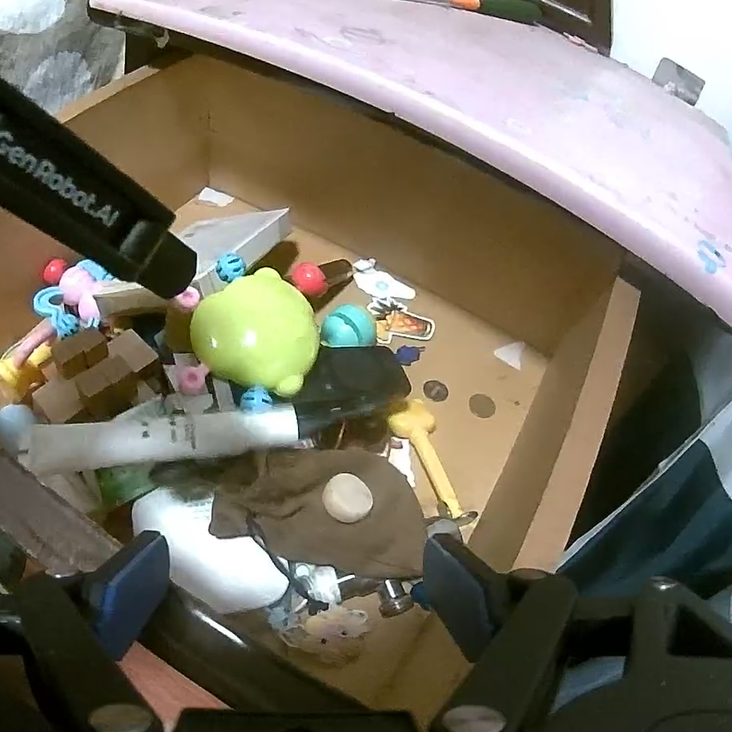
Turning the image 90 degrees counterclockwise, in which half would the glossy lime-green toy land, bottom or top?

Bottom

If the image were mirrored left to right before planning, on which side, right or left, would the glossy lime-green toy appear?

Right

